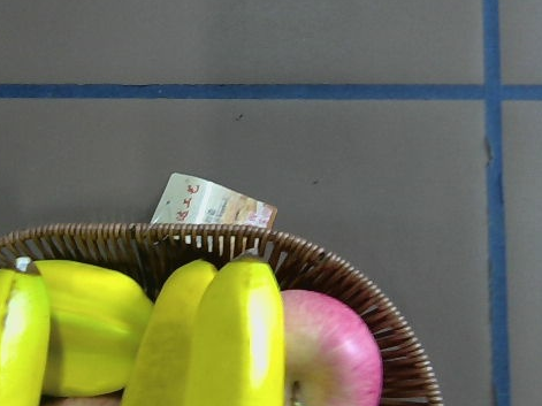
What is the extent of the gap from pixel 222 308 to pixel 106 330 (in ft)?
0.266

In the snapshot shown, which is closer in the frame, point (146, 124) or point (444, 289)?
point (444, 289)

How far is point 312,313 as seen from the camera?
0.250 m

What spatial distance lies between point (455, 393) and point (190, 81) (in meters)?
0.257

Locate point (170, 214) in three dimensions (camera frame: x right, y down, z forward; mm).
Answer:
(-63, 7, 333)

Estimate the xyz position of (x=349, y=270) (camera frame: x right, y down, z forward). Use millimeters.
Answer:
(42, 37, 287)

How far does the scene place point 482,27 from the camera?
35.6 cm

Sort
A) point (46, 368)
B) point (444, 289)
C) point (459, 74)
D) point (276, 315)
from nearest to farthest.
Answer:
point (276, 315)
point (46, 368)
point (444, 289)
point (459, 74)

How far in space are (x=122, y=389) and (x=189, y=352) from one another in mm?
70

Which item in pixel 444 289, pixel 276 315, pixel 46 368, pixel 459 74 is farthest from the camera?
pixel 459 74

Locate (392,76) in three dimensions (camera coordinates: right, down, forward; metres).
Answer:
(0.078, -0.081, 0.352)

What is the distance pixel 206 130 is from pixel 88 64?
0.094 metres

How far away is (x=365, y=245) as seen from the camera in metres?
0.334

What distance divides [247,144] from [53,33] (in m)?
0.156

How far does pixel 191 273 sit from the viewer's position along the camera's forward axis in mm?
277

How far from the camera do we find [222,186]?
343 millimetres

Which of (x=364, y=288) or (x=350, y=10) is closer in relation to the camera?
(x=364, y=288)

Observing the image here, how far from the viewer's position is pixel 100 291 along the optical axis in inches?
11.08

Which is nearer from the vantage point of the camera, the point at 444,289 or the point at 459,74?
the point at 444,289

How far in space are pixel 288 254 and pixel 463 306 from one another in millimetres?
115

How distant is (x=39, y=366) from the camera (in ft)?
0.758

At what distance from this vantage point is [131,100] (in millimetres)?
354

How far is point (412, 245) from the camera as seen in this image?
0.333 meters
